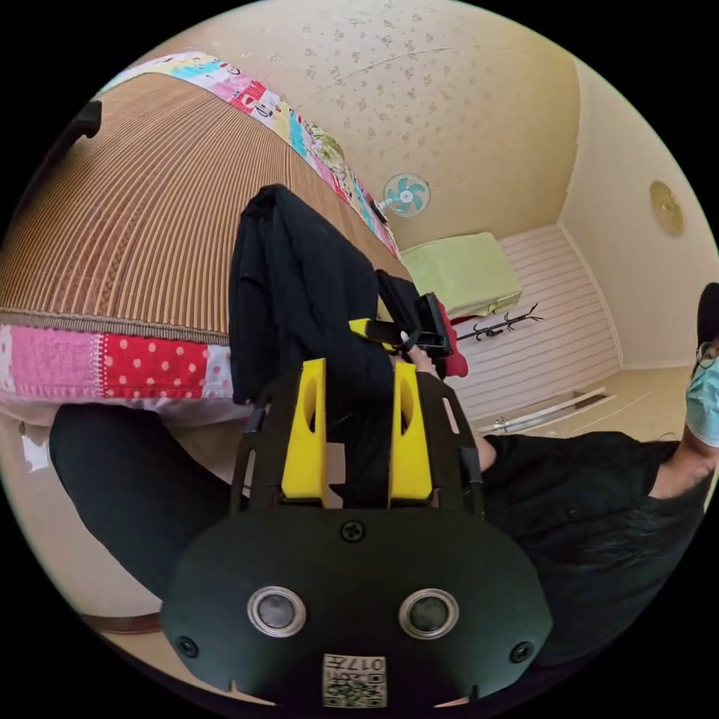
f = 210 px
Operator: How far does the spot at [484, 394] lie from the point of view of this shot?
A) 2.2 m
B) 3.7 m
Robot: A) 2.2 m
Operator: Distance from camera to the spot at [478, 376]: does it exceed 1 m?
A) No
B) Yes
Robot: B) Yes
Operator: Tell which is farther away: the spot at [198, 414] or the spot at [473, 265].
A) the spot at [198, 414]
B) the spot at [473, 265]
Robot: B) the spot at [473, 265]
